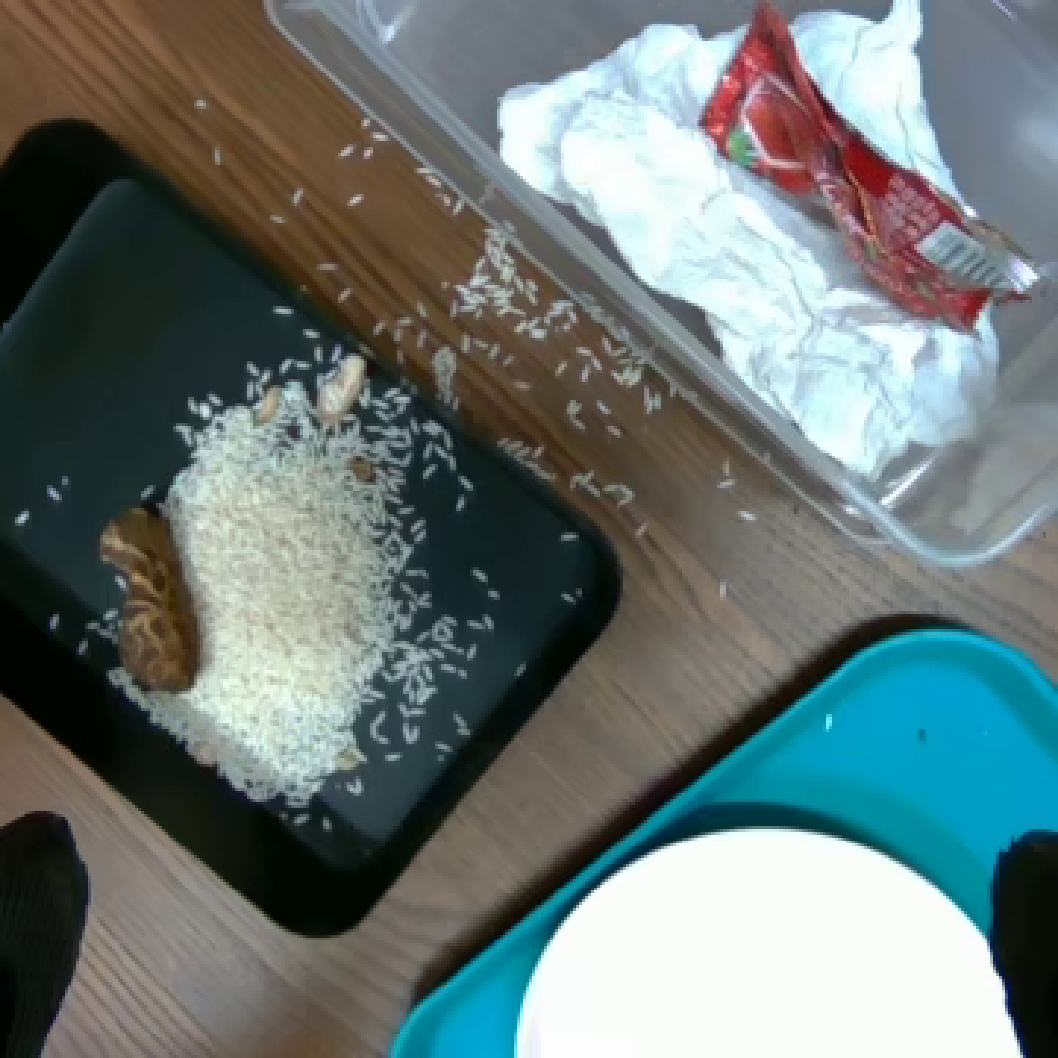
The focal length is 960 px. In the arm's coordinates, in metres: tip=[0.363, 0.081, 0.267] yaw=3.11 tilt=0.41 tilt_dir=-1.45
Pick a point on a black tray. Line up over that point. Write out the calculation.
Black tray: pixel (86, 318)
Where the gripper would land: (590, 590)
Error right in the picture: about -0.200 m
Error up in the picture: about 0.104 m
Picture right, in the arm's axes = (cos(yaw), sin(yaw)) = (cos(3.11), sin(3.11)) = (-1.000, 0.032)
Picture up, in the arm's axes = (-sin(yaw), cos(yaw)) = (-0.032, -1.000)
Move = error right * picture right + error up * picture up = -0.200 * (-1.000, 0.032) + 0.104 * (-0.032, -1.000) = (0.197, -0.110) m
Target = tip + move = (0.363, 0.081) + (0.197, -0.110) = (0.560, -0.029) m
Distance to move = sqrt(0.197^2 + (-0.110)^2) = 0.226 m
Lined up before moving (within 0.02 m)? 0.226 >= 0.02, so no
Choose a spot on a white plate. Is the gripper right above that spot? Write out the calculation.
White plate: pixel (765, 941)
Where the gripper would land: (590, 590)
Error right in the picture: about 0.069 m
Error up in the picture: about -0.132 m
Picture right, in the arm's axes = (cos(yaw), sin(yaw)) = (cos(3.11), sin(3.11)) = (-1.000, 0.032)
Picture up, in the arm's axes = (-sin(yaw), cos(yaw)) = (-0.032, -1.000)
Move = error right * picture right + error up * picture up = 0.069 * (-1.000, 0.032) + (-0.132) * (-0.032, -1.000) = (-0.065, 0.134) m
Target = tip + move = (0.363, 0.081) + (-0.065, 0.134) = (0.298, 0.215) m
Distance to move = sqrt((-0.065)^2 + 0.134^2) = 0.149 m
Lined up (within 0.02 m)? 0.149 >= 0.02, so no
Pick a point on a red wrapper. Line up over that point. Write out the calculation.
Red wrapper: pixel (941, 263)
Where the gripper would land: (590, 590)
Error right in the picture: about 0.111 m
Error up in the picture: about 0.112 m
Picture right, in the arm's axes = (cos(yaw), sin(yaw)) = (cos(3.11), sin(3.11)) = (-1.000, 0.032)
Picture up, in the arm's axes = (-sin(yaw), cos(yaw)) = (-0.032, -1.000)
Move = error right * picture right + error up * picture up = 0.111 * (-1.000, 0.032) + 0.112 * (-0.032, -1.000) = (-0.115, -0.108) m
Target = tip + move = (0.363, 0.081) + (-0.115, -0.108) = (0.248, -0.027) m
Distance to move = sqrt((-0.115)^2 + (-0.108)^2) = 0.158 m
Lined up before moving (within 0.02 m)? 0.158 >= 0.02, so no
